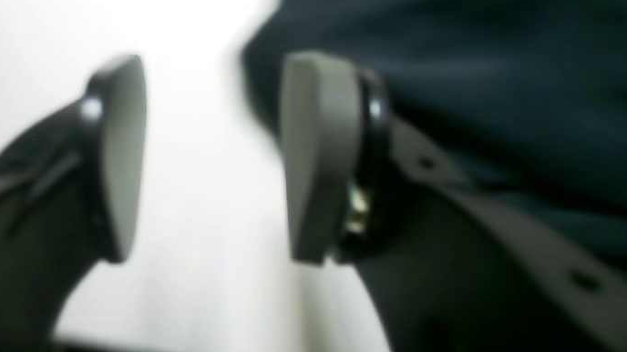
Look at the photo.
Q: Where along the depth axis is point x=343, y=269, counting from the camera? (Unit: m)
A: 0.178 metres
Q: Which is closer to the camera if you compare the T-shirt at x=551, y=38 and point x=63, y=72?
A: the T-shirt at x=551, y=38
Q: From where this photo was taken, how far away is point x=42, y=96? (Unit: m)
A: 0.197 metres
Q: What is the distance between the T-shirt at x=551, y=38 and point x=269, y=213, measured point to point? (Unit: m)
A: 0.105 metres
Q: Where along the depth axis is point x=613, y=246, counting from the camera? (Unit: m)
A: 0.164 metres
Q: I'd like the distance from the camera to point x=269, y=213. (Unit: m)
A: 0.181 metres
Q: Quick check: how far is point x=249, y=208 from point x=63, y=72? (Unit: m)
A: 0.100 metres
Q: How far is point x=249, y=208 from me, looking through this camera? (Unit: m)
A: 0.183 metres
